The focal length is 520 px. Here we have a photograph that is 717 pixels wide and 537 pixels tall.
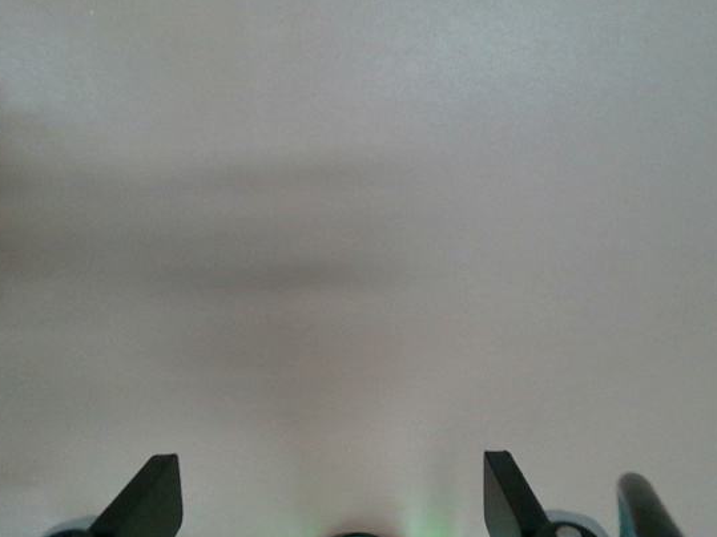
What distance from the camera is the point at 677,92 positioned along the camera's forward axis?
50.4 cm

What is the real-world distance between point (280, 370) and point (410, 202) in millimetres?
259

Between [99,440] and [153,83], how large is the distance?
468mm

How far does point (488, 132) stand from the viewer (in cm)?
52.9

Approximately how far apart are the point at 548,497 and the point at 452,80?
539mm

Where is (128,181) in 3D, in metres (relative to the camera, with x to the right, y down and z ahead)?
(-0.254, -0.096, 0.570)

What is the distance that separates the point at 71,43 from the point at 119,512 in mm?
555

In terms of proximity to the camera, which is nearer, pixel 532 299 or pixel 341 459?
pixel 532 299

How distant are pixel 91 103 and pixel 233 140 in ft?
0.508

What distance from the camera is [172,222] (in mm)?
582

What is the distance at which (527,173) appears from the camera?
53.9 centimetres

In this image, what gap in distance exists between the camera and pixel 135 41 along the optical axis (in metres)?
0.523

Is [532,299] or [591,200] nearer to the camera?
[591,200]

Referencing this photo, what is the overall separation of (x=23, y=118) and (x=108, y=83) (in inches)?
4.18

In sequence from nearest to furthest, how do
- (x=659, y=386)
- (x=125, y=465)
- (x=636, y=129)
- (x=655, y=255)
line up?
(x=636, y=129) < (x=655, y=255) < (x=659, y=386) < (x=125, y=465)

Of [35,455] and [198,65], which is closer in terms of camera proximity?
[198,65]

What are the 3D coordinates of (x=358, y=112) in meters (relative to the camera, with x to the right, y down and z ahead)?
(0.000, -0.161, 0.531)

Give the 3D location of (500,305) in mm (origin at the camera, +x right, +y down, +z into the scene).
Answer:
(163, 42, 588)

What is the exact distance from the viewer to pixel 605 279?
0.570 meters

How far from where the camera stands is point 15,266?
611 millimetres

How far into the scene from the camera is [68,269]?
0.608 meters

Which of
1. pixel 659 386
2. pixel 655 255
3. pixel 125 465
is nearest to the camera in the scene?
pixel 655 255

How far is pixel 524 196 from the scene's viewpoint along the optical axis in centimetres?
54.7
